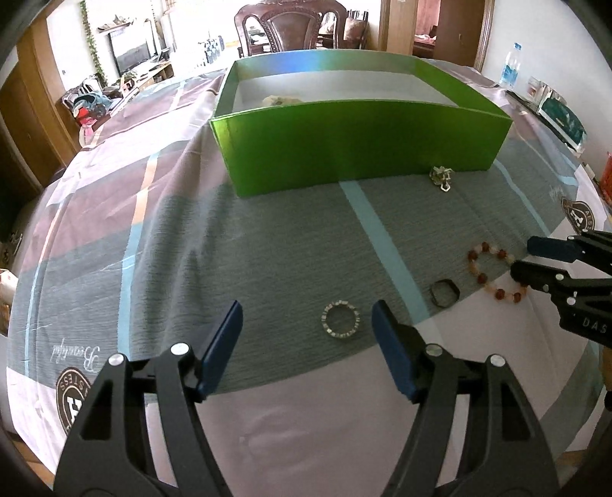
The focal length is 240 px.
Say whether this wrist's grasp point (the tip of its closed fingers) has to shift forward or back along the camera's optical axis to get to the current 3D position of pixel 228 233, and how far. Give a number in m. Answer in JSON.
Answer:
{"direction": "forward", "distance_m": 0.032}

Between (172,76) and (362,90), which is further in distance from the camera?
(172,76)

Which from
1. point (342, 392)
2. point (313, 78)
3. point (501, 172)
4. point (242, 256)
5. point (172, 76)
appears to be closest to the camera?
point (342, 392)

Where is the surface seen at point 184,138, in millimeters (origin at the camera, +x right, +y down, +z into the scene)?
(-152, -131, 245)

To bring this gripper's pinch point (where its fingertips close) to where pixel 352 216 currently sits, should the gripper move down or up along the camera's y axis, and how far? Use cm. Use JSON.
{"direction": "up", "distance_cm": 5.4}

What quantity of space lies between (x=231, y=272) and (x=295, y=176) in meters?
0.09

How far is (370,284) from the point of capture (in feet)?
0.46

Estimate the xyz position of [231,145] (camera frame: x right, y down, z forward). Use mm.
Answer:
(-49, -64, 140)

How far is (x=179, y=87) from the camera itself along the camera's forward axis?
0.40 meters

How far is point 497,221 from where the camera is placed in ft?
0.54

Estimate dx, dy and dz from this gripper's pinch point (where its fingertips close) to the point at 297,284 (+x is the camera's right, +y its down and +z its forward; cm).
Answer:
(-0.5, -1.0, 1.0)

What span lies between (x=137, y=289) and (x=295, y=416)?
0.13 metres

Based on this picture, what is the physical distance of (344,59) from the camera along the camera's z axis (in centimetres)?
25.2

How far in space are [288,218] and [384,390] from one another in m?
0.13

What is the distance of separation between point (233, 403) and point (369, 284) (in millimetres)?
106

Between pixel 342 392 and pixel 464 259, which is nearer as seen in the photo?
pixel 342 392

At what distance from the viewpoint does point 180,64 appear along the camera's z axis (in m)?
2.95

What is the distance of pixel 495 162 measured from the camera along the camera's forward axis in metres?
0.21

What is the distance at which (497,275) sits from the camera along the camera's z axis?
0.443 ft

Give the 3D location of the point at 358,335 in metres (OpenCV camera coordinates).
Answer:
(0.029, 0.052, 0.123)

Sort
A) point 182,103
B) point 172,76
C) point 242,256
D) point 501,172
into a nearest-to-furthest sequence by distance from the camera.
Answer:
point 242,256
point 501,172
point 182,103
point 172,76

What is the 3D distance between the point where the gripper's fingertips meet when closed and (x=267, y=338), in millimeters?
30

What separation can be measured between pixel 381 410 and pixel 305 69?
1.201ft

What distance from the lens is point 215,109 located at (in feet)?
0.43

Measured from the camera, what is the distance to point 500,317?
117mm

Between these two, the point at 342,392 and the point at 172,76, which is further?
the point at 172,76

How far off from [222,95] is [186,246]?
124 mm
